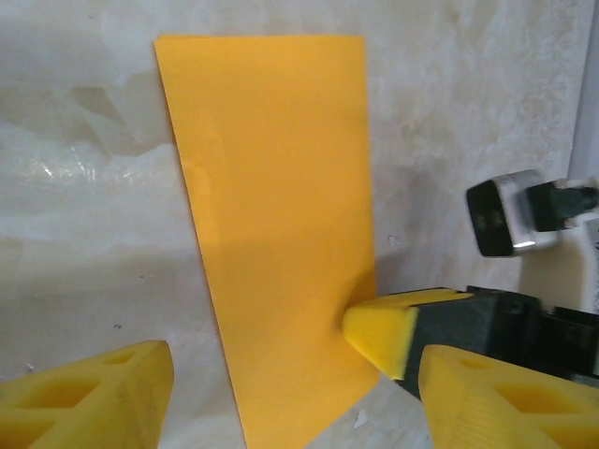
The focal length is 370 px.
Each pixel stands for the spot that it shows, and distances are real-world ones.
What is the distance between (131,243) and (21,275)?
31 mm

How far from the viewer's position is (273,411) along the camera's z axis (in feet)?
0.582

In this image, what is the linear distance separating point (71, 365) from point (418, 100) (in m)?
0.220

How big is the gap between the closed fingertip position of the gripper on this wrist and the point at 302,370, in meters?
0.101

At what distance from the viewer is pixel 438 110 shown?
242mm

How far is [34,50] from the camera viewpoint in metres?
0.095

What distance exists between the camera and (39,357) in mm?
107

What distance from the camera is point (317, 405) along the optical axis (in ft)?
0.656

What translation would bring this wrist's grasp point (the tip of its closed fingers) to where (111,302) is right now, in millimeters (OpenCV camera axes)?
(-60, -10, 25)

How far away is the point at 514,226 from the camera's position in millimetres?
179

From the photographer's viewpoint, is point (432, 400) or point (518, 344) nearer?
point (432, 400)

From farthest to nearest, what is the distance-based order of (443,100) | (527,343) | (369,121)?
(443,100) > (369,121) > (527,343)

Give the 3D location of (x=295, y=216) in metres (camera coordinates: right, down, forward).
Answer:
(0.001, -0.005, 0.168)

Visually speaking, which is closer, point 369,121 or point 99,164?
point 99,164

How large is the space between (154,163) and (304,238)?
78 mm

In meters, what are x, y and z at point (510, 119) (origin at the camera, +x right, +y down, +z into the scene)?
(0.198, -0.099, 0.333)

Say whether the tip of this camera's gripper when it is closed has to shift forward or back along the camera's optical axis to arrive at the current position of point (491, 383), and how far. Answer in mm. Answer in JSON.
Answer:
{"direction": "back", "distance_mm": 24}

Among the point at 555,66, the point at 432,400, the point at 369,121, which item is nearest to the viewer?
the point at 432,400

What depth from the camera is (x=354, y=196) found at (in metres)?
0.195

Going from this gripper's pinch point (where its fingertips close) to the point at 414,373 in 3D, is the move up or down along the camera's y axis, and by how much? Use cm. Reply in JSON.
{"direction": "down", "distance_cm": 3.0}

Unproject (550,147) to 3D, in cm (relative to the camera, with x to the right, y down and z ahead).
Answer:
(31.1, -9.7, 44.0)

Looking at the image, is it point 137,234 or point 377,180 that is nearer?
point 137,234

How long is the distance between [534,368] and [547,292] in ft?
0.129

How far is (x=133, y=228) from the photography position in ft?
0.393

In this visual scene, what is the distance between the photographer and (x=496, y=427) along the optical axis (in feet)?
0.200

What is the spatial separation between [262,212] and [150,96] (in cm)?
6.1

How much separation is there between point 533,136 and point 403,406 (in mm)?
312
